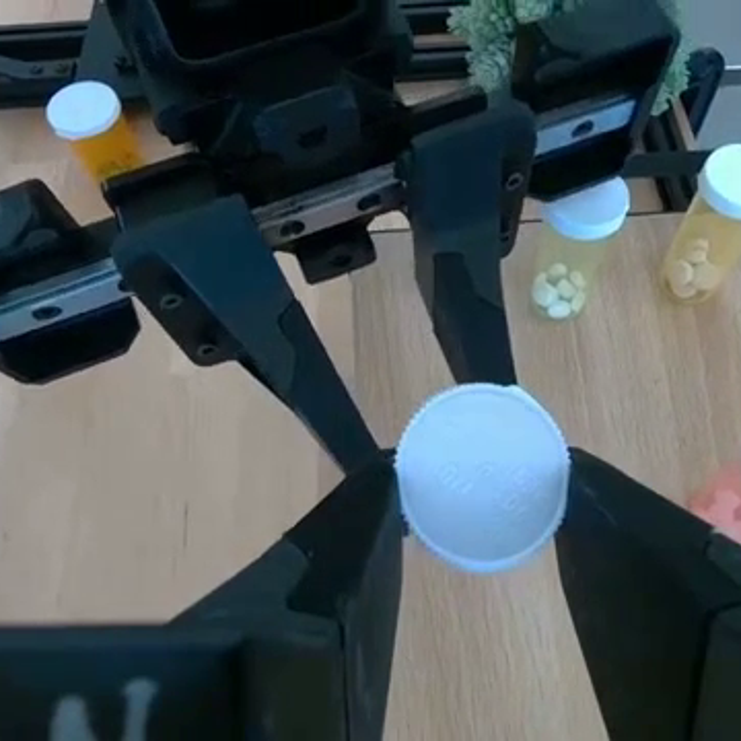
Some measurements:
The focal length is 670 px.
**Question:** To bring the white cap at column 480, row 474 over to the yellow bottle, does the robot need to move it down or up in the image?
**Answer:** up

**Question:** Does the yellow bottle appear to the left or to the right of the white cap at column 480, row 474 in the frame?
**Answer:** right

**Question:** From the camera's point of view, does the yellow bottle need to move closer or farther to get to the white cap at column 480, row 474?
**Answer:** closer

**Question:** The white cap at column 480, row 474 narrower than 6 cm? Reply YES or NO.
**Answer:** YES

